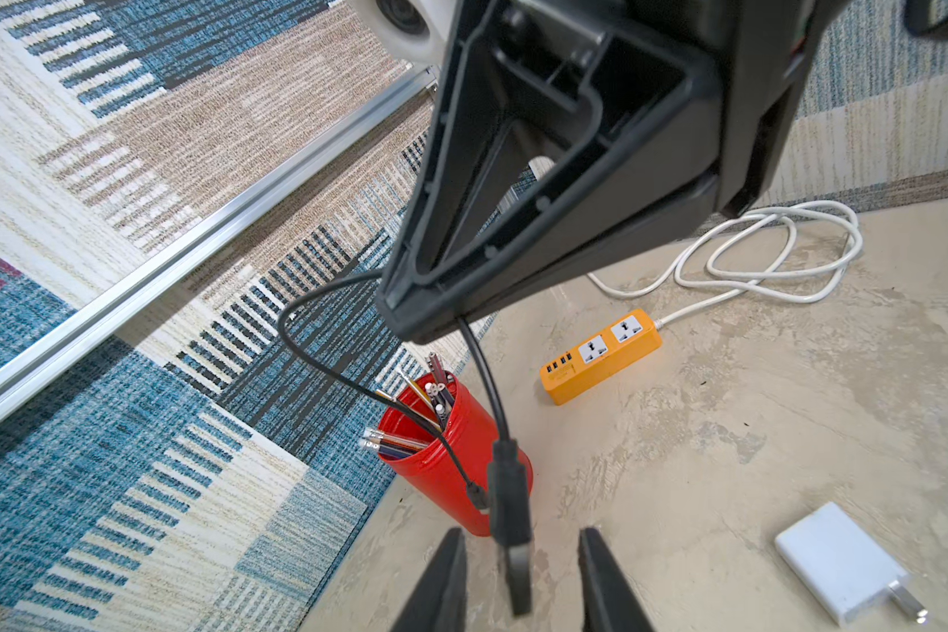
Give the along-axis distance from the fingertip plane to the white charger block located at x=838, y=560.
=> 9.8 cm
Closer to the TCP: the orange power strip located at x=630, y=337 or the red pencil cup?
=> the red pencil cup
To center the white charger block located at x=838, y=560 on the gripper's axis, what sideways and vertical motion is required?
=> right: 20.5 cm, down: 15.2 cm
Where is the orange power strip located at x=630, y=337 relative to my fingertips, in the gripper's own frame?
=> right: 13.0 cm, down: 13.6 cm, forward: 36.4 cm
